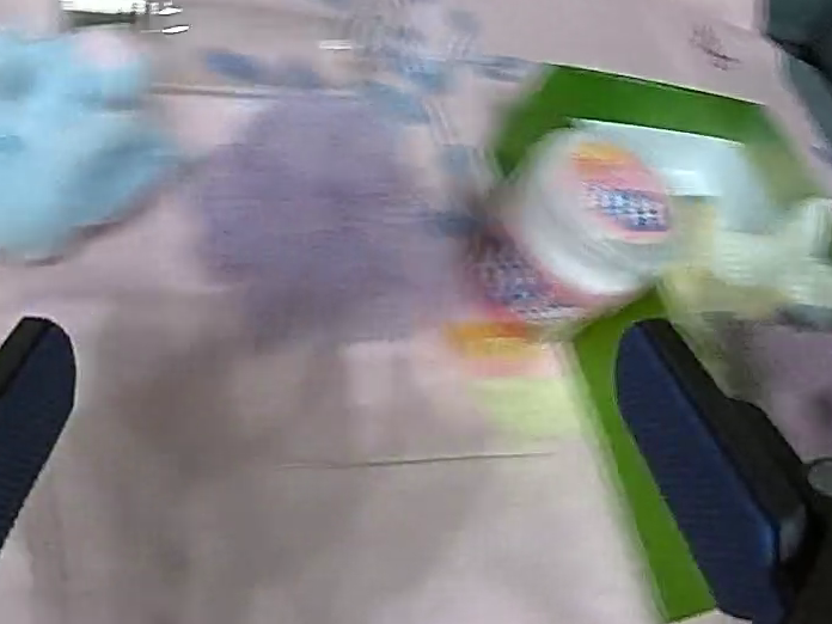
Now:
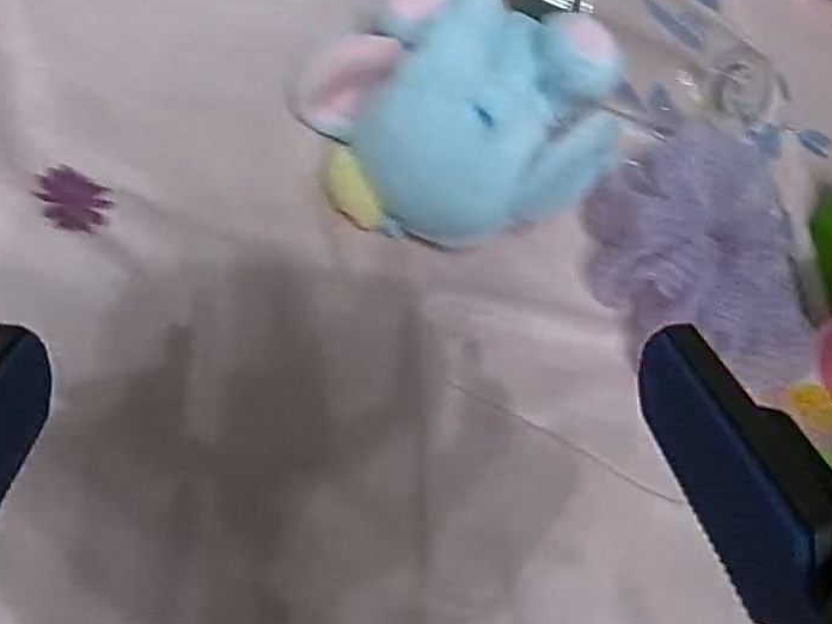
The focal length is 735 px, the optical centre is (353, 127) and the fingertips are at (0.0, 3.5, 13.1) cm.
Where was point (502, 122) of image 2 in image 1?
[31, 144]
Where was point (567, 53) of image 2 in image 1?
[72, 69]
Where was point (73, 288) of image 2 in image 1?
out of view
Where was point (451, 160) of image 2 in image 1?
out of view
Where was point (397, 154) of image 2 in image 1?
out of view
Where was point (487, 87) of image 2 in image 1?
out of view
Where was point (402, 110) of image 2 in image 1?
out of view
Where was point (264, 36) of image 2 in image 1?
out of view
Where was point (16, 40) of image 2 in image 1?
out of view
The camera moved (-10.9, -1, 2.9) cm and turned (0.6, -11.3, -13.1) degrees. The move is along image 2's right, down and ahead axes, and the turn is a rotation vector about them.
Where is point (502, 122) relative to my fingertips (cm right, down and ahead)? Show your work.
Same point in image 1: (31, 144)
Lens distortion: too large to triangulate
Depth by eye ≈ 22.3 cm
Right of the camera = (x − centre x) × depth / focal length = (502 − 353) × 22.3 / 735 = 4.5 cm
Down from the camera = (y − centre y) × depth / focal length = (122 − 127) × 22.3 / 735 = -0.2 cm
From the fingertips = (right, down, depth) − fingertips = (4.5, -0.2, 22.3) − (0.0, 3.5, 13.1) = (4.5, -3.7, 9.2) cm
Between the fingers? no
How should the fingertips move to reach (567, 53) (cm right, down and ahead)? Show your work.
Same point in image 1: (72, 69)
Lens distortion: small
Without the rotation = (72, 69) rotated by (-0.6, 11.3, 13.1) degrees = (246, 36)
Parallax in x = 246 − 567 = -321 px
Pixels from centre = 246 − 353 = -107 px
Depth = (focal length × move right − pixels from centre × move ahead) / parallax = (735 × (-10.9) − (-107) × 2.9) / (-321) = (-8011.5 − (-310.3)) / (-321) = -7701.2 / (-321) = 24.0 cm
Right of the camera ≈ 7.2 cm
Down from the camera ≈ -2.5 cm
From the fingertips = (right, down, depth) − fingertips = (7.2, -2.5, 24.0) − (0.0, 3.5, 13.1) = (7.2, -6.0, 10.9) cm
Between the fingers? no
